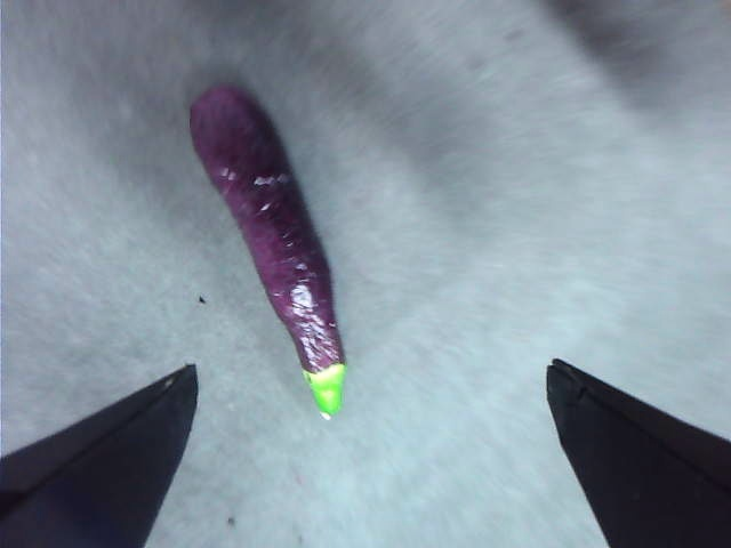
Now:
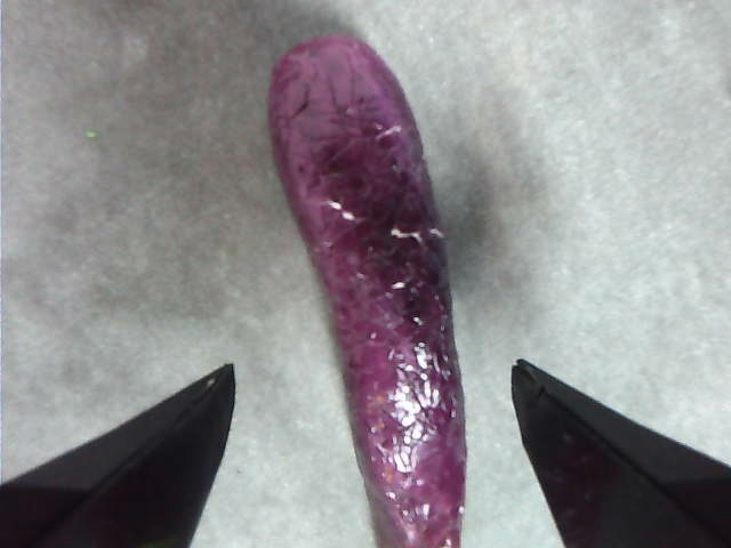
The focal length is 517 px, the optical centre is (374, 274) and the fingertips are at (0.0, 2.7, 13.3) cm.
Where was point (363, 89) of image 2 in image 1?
[231, 112]
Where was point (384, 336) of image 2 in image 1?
[264, 233]
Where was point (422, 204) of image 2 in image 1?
[271, 165]
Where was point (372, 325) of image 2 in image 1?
[257, 228]
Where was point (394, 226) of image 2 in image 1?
[257, 177]
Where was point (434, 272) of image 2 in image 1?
[285, 196]
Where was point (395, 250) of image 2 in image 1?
[259, 191]
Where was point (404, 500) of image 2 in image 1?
[299, 318]
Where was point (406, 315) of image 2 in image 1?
[273, 221]
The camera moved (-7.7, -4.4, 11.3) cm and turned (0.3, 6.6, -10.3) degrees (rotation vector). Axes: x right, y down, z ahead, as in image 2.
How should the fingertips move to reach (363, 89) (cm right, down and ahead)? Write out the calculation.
Same point in image 1: (231, 112)
Lens distortion: small
Without the rotation = (231, 112) rotated by (-0.3, -6.6, 10.3) degrees = (198, 80)
Disparity in x = 198 - 363 = -165 px
Pixels from centre = 198 - 374 = -176 px
Depth = (focal length · move right - pixels from centre · move ahead) / disparity = (517 · (-7.7) - (-176) · 11.3) / (-165) = (-3980.9 - (-1988.8)) / (-165) = -1992.1 / (-165) = 12.1 cm
Right of the camera = (x - centre x) · depth / focal length = (363 - 374) · 12.1 / 517 = -0.3 cm
Down from the camera = (y - centre y) · depth / focal length = (89 - 274) · 12.1 / 517 = -4.3 cm
Offset = (right, down, depth) - fingertips = (-0.3, -4.3, 12.1) - (0.0, 2.7, 13.3) = (-0.3, -7.0, -1.2) cm
If I closed now, would that point be between the fingertips? no
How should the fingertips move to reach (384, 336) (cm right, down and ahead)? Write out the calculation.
Same point in image 1: (264, 233)
Lens distortion: small
Without the rotation = (264, 233) rotated by (-0.3, -6.6, 10.3) degrees = (210, 209)
Disparity in x = 210 - 384 = -174 px
Pixels from centre = 210 - 374 = -164 px
Depth = (focal length · move right - pixels from centre · move ahead) / disparity = (517 · (-7.7) - (-164) · 11.3) / (-174) = (-3980.9 - (-1853.2)) / (-174) = -2127.7 / (-174) = 12.2 cm
Right of the camera = (x - centre x) · depth / focal length = (384 - 374) · 12.2 / 517 = 0.2 cm
Down from the camera = (y - centre y) · depth / focal length = (336 - 274) · 12.2 / 517 = 1.5 cm
Offset = (right, down, depth) - fingertips = (0.2, 1.5, 12.2) - (0.0, 2.7, 13.3) = (0.2, -1.2, -1.1) cm
If I closed now, would that point be between the fingertips? maybe
